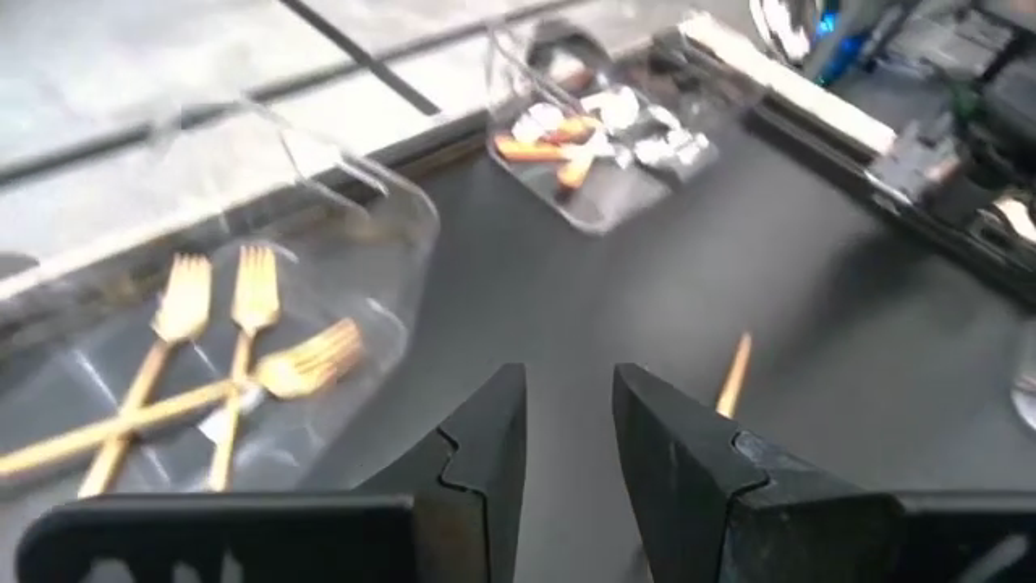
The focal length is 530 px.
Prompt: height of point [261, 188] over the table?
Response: ~2.4 cm

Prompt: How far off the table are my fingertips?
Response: ~20.5 cm

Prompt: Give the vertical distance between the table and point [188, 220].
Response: ~2.5 cm

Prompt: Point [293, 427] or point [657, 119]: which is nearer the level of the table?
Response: point [293, 427]

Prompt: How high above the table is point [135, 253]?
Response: ~2.0 cm

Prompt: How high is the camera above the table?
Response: ~30.0 cm

